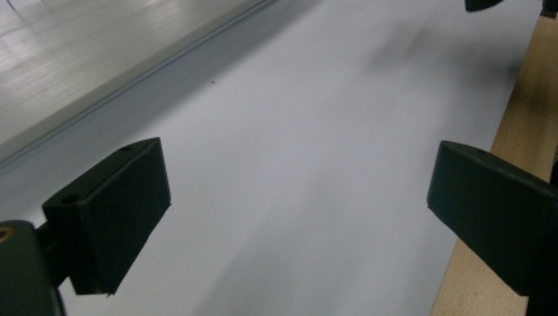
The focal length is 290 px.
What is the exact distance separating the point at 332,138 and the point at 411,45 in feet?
0.484

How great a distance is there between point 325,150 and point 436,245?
0.269ft

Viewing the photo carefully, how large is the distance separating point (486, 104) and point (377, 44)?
10.6 centimetres

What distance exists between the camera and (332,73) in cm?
23.7

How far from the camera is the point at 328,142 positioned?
191 mm

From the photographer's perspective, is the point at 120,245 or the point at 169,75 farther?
the point at 169,75

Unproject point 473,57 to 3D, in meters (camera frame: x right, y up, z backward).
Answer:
(0.178, 0.091, -0.257)

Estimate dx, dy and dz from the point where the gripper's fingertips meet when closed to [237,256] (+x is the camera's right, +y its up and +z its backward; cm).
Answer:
(-3.1, -4.3, -3.1)

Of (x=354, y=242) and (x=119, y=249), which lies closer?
(x=119, y=249)

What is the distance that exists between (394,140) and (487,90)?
10.7 centimetres

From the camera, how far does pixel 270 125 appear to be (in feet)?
0.653

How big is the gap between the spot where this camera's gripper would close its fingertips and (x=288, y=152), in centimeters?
7.4

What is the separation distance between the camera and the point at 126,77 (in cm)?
20.9

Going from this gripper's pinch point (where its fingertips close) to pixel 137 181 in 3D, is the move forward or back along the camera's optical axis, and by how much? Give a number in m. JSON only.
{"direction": "back", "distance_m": 0.036}

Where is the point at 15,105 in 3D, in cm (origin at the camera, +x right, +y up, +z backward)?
(-16.9, 3.3, -18.2)

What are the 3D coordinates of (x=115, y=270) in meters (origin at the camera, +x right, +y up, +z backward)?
(-0.038, -0.027, -0.067)

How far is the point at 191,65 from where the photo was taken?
0.237 m

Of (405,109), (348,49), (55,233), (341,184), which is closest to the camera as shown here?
(55,233)

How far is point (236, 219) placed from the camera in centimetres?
15.6

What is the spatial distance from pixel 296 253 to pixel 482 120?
0.173m

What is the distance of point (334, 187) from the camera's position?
0.169m

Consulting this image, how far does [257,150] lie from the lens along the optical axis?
185mm

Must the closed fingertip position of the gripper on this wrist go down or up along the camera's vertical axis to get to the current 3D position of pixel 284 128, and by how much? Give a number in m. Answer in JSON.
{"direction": "up", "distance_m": 0.027}

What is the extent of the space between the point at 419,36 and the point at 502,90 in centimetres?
9.0

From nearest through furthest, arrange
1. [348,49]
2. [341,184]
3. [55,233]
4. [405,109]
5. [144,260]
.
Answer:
[55,233], [144,260], [341,184], [405,109], [348,49]

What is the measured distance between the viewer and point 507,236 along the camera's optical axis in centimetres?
6.0

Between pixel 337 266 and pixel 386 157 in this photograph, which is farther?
pixel 386 157
